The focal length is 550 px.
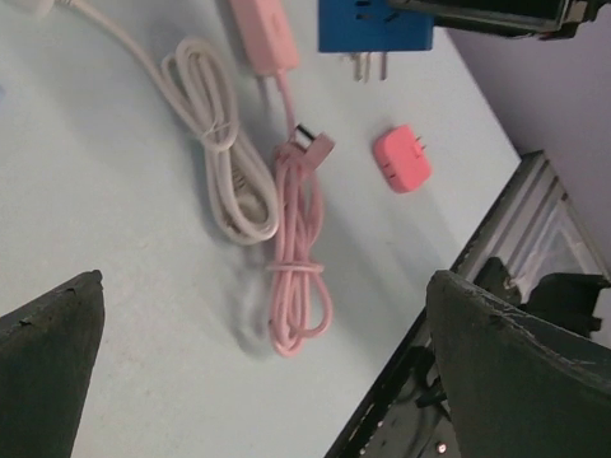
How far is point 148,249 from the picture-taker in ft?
1.356

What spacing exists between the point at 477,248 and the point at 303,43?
0.318 metres

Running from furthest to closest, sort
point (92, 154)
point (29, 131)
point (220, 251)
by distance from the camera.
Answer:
point (220, 251) > point (92, 154) > point (29, 131)

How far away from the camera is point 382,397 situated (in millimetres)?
541

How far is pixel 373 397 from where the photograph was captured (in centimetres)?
53.6

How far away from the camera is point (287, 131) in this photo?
516 millimetres

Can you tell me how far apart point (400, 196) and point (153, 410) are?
0.339 meters

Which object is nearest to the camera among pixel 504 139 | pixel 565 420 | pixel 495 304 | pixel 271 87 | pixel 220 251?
pixel 565 420

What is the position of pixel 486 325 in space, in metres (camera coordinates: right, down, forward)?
(0.035, 0.018, 0.109)

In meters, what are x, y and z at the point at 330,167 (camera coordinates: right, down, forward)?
(0.023, -0.061, 0.543)

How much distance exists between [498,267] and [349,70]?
0.974ft

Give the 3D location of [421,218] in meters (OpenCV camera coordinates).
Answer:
(0.128, -0.013, 0.617)

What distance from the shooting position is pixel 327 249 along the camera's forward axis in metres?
0.526

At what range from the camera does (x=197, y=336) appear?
429mm

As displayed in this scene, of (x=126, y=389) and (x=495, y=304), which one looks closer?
(x=495, y=304)

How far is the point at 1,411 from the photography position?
0.290ft

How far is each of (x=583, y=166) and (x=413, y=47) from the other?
0.593 metres

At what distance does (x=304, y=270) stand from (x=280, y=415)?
12.8cm

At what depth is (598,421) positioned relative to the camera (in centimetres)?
7.4

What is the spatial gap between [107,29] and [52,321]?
37.2cm

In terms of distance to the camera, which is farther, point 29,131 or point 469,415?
point 29,131

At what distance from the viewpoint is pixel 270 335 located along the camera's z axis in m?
0.435

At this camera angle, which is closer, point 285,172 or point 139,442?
point 139,442
